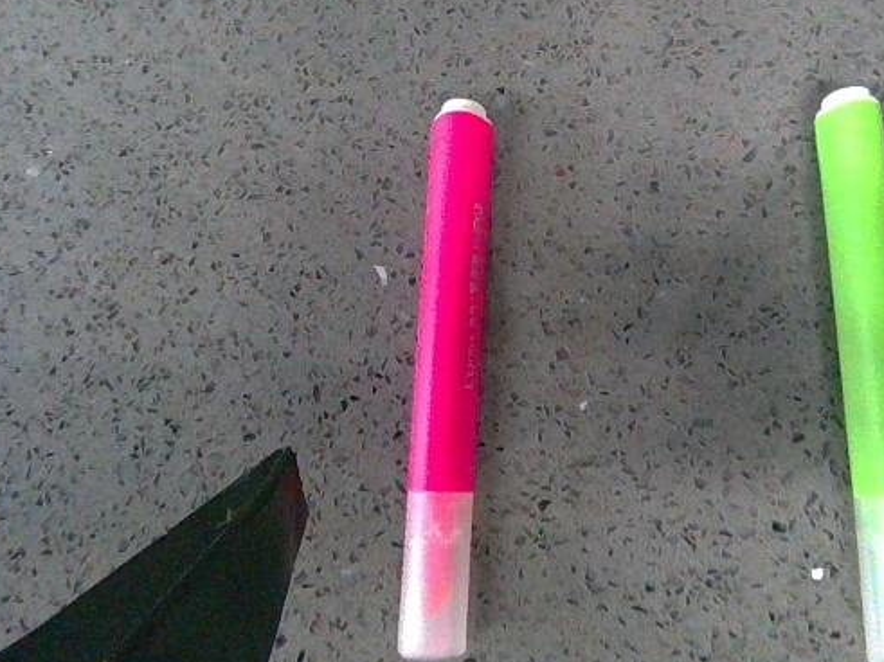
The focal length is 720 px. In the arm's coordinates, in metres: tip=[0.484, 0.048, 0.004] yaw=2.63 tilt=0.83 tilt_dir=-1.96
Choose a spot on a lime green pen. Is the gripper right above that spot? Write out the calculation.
Lime green pen: at (877, 376)
Where the gripper would land: (597, 497)
Error right in the image ≈ 0.061 m
Error up in the image ≈ 0.025 m
Image right, in the arm's axes = (cos(yaw), sin(yaw)) = (cos(2.63), sin(2.63)) = (-0.872, 0.490)
Image up, in the arm's axes = (-sin(yaw), cos(yaw)) = (-0.490, -0.872)
Move = error right × image right + error up × image up = 0.061 × (-0.872, 0.490) + 0.025 × (-0.490, -0.872) = (-0.065, 0.008) m
New position = tip + move = (0.484, 0.048) + (-0.065, 0.008) = (0.419, 0.056) m
Length of the move = √((-0.065)² + 0.008²) = 0.065 m
Lined up (within 0.02 m)? 0.065 ≥ 0.02, so no
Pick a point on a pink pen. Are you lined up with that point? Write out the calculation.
Pink pen: at (452, 285)
Where the gripper would land: (597, 497)
Error right in the image ≈ -0.032 m
Error up in the image ≈ 0.047 m
Image right, in the arm's axes = (cos(yaw), sin(yaw)) = (cos(2.63), sin(2.63)) = (-0.872, 0.490)
Image up, in the arm's axes = (-sin(yaw), cos(yaw)) = (-0.490, -0.872)
Move = error right × image right + error up × image up = -0.032 × (-0.872, 0.490) + 0.047 × (-0.490, -0.872) = (0.005, -0.057) m
New position = tip + move = (0.484, 0.048) + (0.005, -0.057) = (0.489, -0.009) m
Length of the move = √(0.005² + (-0.057)²) = 0.057 m
Lined up (within 0.02 m)? 0.057 ≥ 0.02, so no
